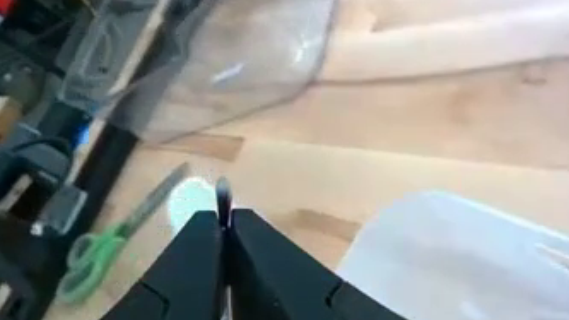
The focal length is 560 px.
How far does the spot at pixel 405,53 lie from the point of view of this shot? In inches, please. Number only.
14.3
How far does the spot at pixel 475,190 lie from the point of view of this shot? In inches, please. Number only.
11.2
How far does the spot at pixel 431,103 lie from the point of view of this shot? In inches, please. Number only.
13.0
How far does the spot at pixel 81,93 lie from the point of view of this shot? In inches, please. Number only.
20.2
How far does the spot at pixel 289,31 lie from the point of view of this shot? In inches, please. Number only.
18.5
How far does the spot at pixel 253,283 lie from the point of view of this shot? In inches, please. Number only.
3.3
